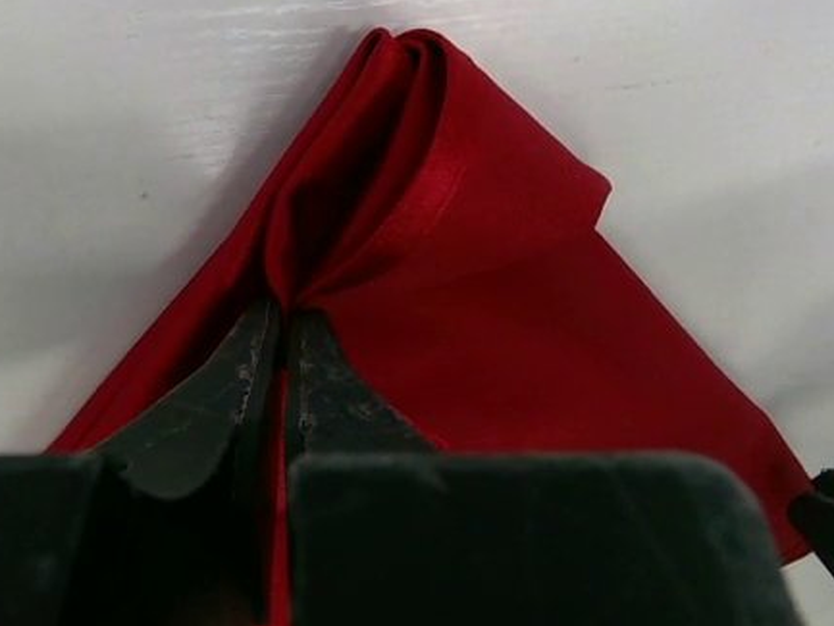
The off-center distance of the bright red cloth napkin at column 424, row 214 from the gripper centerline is 27 mm right.
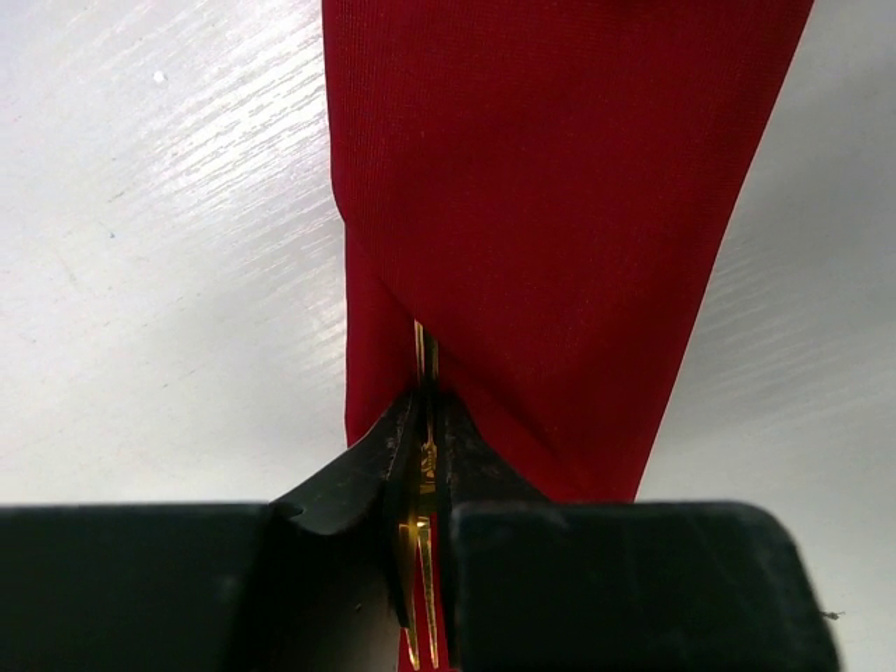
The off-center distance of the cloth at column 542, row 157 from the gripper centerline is 26 mm right.
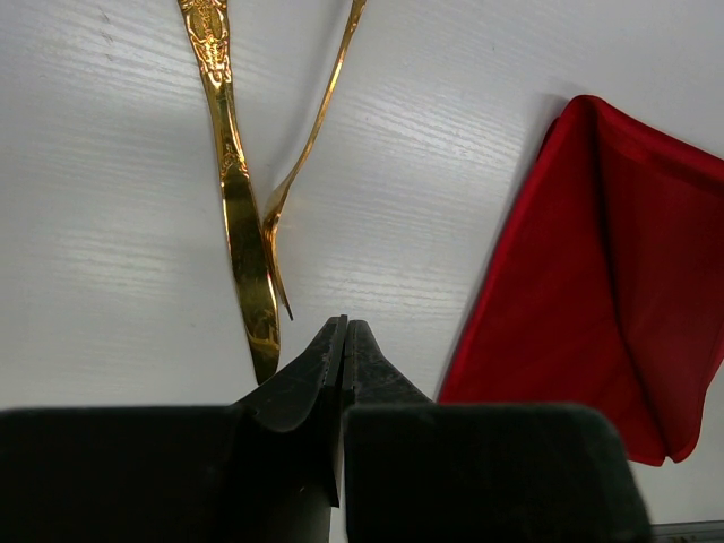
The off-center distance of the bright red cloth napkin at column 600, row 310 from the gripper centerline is 171 mm right.
